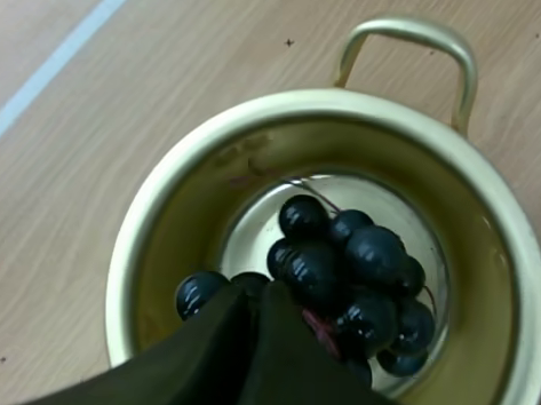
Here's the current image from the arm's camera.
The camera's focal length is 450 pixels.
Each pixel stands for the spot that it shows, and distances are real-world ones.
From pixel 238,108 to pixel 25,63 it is 18.3 centimetres.
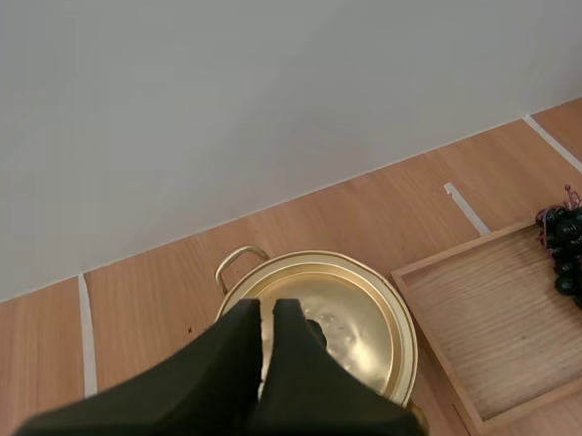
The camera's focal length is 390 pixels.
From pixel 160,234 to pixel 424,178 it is 33.0 centimetres.
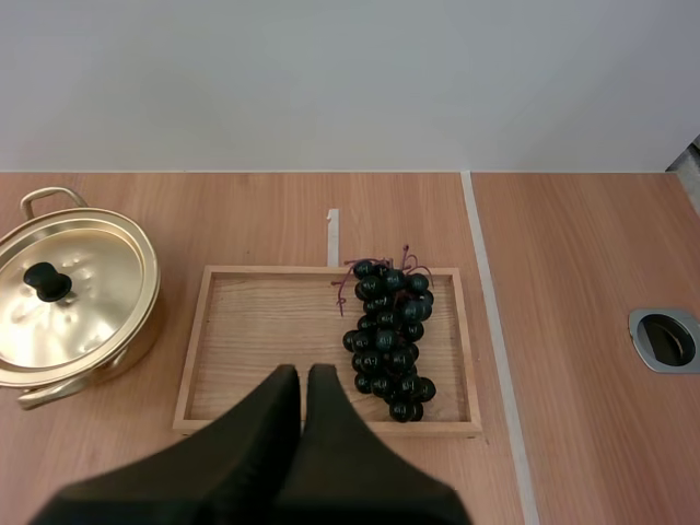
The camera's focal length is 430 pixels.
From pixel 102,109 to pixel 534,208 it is 49.3 centimetres.
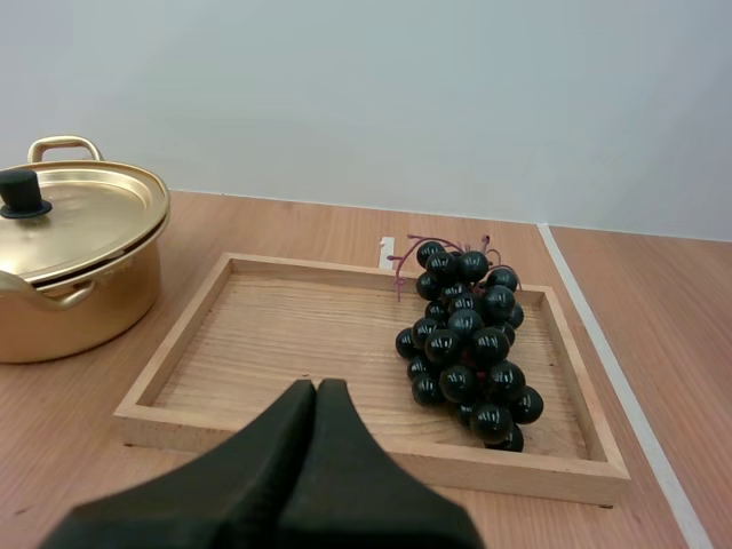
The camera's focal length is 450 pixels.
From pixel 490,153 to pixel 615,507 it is 32.2 centimetres.
